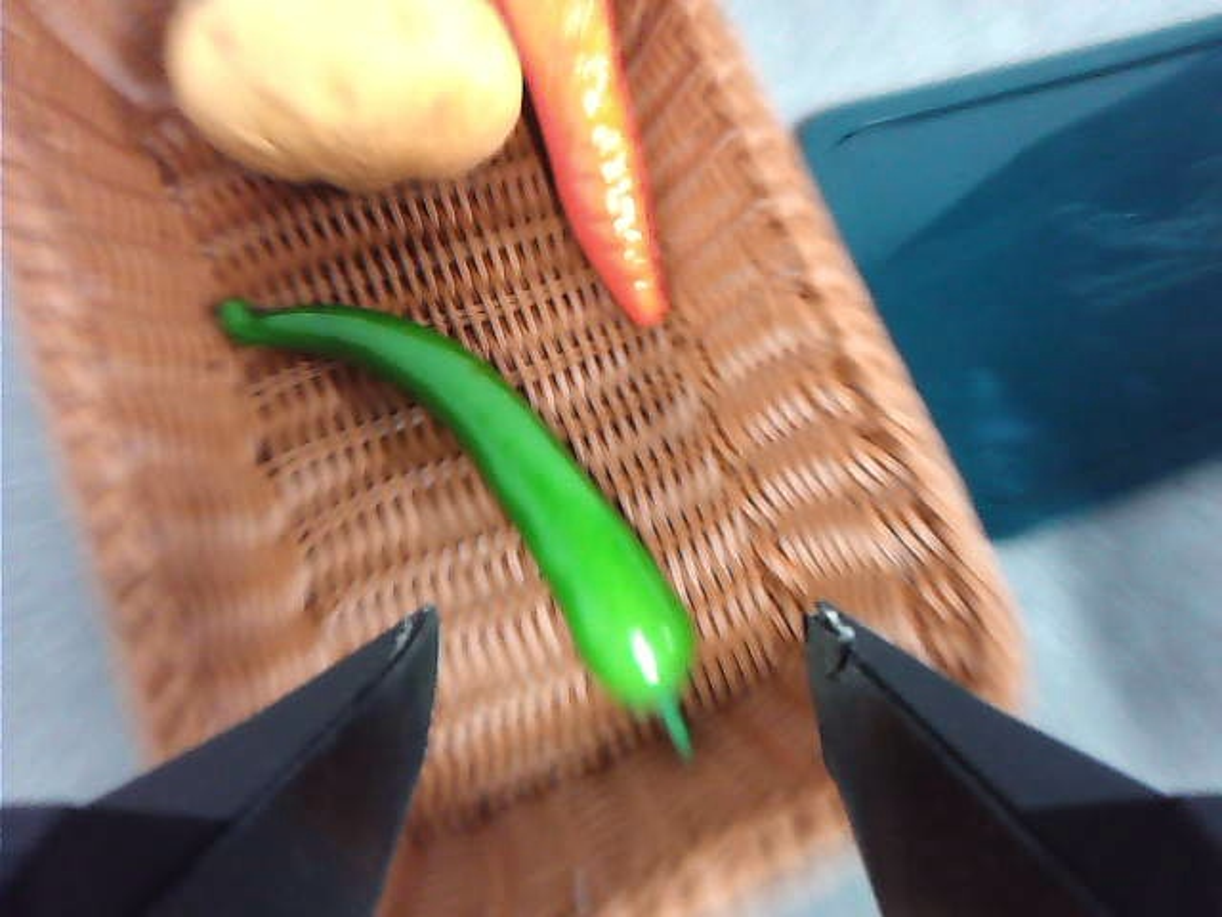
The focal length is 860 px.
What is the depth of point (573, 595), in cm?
22.4
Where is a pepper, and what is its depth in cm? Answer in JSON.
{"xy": [562, 37], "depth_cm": 24.5}
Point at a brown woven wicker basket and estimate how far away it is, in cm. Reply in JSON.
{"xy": [273, 505], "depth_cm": 24.0}
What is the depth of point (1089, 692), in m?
0.285
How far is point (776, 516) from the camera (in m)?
0.259
